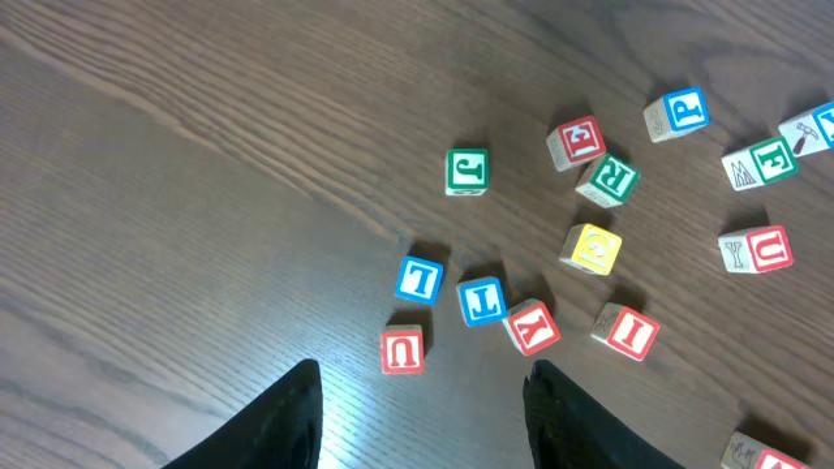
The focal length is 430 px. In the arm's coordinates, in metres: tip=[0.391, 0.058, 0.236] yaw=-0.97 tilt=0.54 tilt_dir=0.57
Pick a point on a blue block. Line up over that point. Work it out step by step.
Blue block: pixel (421, 272)
Going straight down, the gripper lands at: (411, 302)
Error right in the picture ≈ 0.008 m
Error up in the picture ≈ 0.024 m
Picture right, in the arm's axes = (cos(yaw), sin(yaw)) = (cos(-0.97), sin(-0.97)) = (0.565, -0.825)
Picture up, in the arm's axes = (-sin(yaw), cos(yaw)) = (0.825, 0.565)
Move = error right × picture right + error up × picture up = 0.008 × (0.565, -0.825) + 0.024 × (0.825, 0.565) = (0.024, 0.007) m
Goal = tip + move = (0.391, 0.058) + (0.024, 0.007) = (0.415, 0.065) m
Distance to move = √(0.024² + 0.007²) = 0.025 m
Lined up to begin with (within 0.02 m)? 0.025 ≥ 0.02, so no
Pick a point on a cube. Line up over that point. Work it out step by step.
Cube: pixel (675, 115)
Going straight down, the gripper lands at: (411, 302)
Error right in the picture ≈ 0.197 m
Error up in the picture ≈ 0.145 m
Picture right, in the arm's axes = (cos(yaw), sin(yaw)) = (cos(-0.97), sin(-0.97)) = (0.565, -0.825)
Picture up, in the arm's axes = (-sin(yaw), cos(yaw)) = (0.825, 0.565)
Move = error right × picture right + error up × picture up = 0.197 × (0.565, -0.825) + 0.145 × (0.825, 0.565) = (0.231, -0.081) m
Goal = tip + move = (0.391, 0.058) + (0.231, -0.081) = (0.622, -0.023) m
Distance to move = √(0.231² + (-0.081)²) = 0.245 m
Lined up to begin with (within 0.02 m)? 0.245 ≥ 0.02, so no
